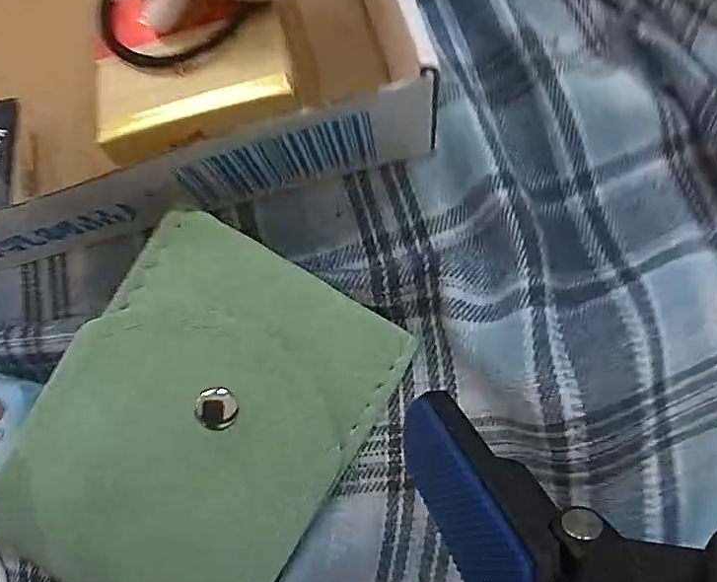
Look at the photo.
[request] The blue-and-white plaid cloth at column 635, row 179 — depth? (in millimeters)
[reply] Close to 154 millimeters.
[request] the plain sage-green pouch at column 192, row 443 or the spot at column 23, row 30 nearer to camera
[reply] I'd say the plain sage-green pouch at column 192, row 443.
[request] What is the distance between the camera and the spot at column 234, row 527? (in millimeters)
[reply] I'd say 130 millimeters.
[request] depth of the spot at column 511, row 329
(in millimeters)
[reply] 134 millimeters.
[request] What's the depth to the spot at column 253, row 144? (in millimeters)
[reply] 132 millimeters, roughly.
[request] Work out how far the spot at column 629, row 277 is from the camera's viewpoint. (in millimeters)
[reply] 141 millimeters from the camera.
